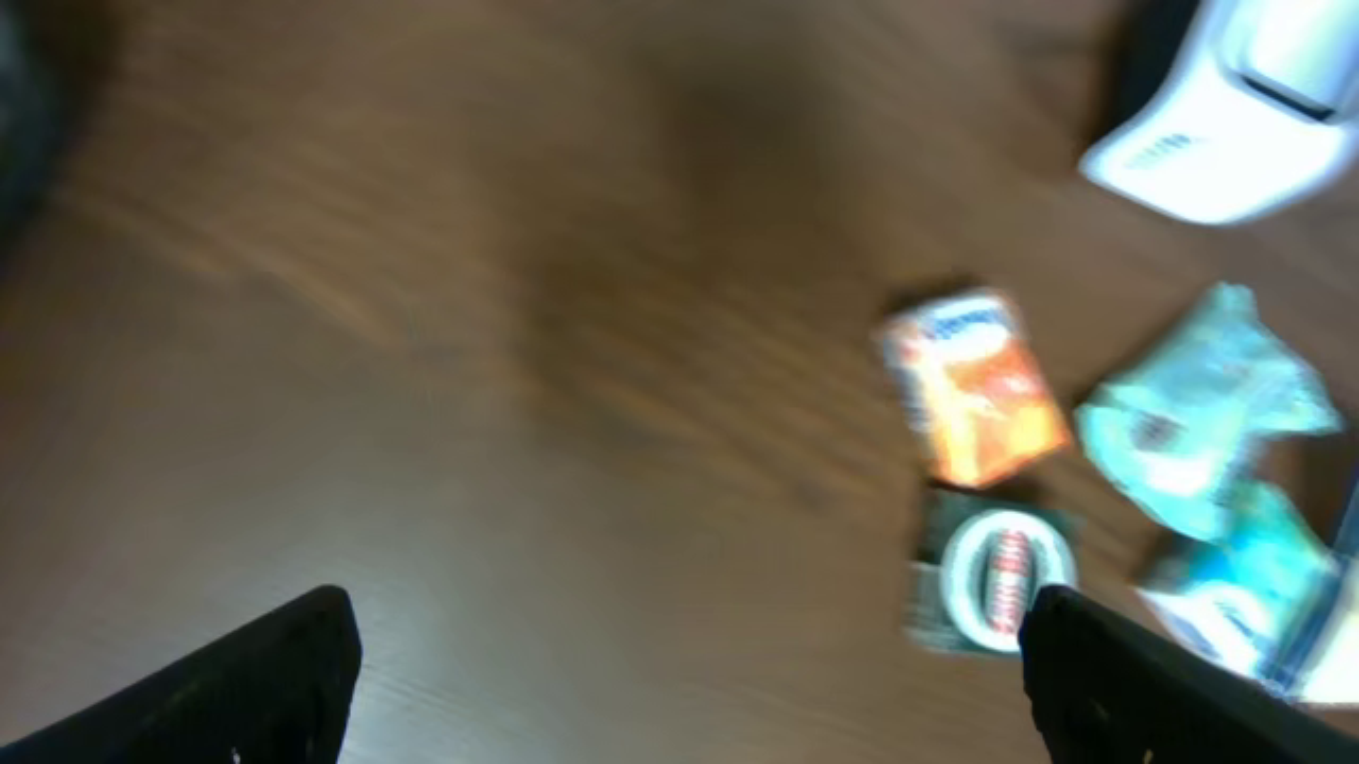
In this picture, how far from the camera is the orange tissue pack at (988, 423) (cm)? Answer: About 27.7 centimeters.
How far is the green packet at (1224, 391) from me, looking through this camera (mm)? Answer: About 305 millimeters from the camera.
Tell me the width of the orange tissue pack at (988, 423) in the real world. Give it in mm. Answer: Looks like 54 millimeters.
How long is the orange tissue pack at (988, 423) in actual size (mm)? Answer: It comes to about 76 millimeters.
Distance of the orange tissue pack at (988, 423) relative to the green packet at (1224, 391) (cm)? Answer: Looks like 12.2 centimeters.
